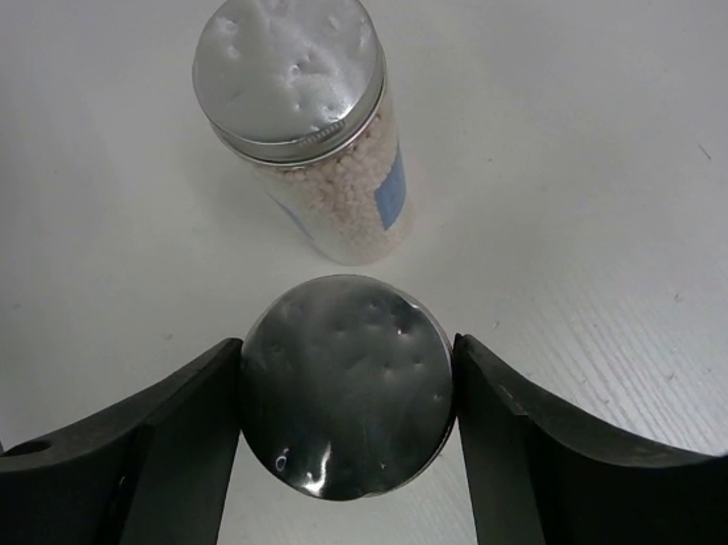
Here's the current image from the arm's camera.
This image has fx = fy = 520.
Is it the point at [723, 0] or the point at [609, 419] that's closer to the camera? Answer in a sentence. From the camera's viewpoint, the closer of the point at [723, 0] and the point at [609, 419] is the point at [609, 419].
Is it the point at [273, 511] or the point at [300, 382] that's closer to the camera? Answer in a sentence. From the camera's viewpoint, the closer of the point at [273, 511] and the point at [300, 382] is the point at [300, 382].
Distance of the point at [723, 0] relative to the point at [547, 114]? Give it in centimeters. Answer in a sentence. Measured point to point, the point at [547, 114] and the point at [723, 0] are 12.1 cm apart.
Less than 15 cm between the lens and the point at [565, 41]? No
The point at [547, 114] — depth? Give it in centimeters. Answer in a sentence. The camera sees the point at [547, 114] at a depth of 29.2 cm.
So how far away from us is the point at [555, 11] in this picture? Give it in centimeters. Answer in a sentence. From the lens, the point at [555, 11] is about 30.6 cm away.
